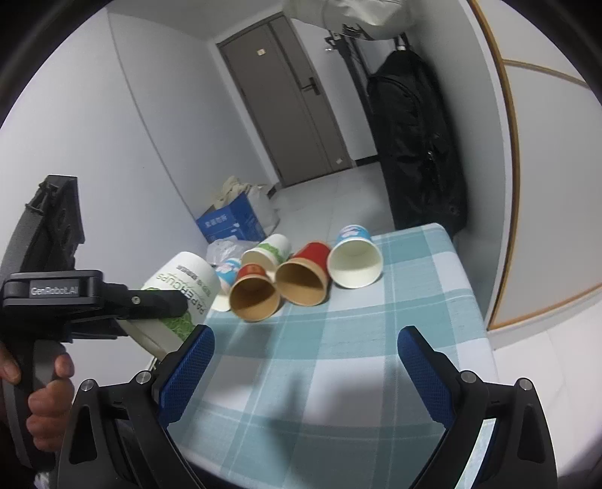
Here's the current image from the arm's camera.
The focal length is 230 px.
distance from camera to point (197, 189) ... 1.370 m
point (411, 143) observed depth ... 0.344 m
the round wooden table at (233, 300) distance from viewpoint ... Not in view
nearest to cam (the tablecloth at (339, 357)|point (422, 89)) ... The tablecloth at (339, 357)
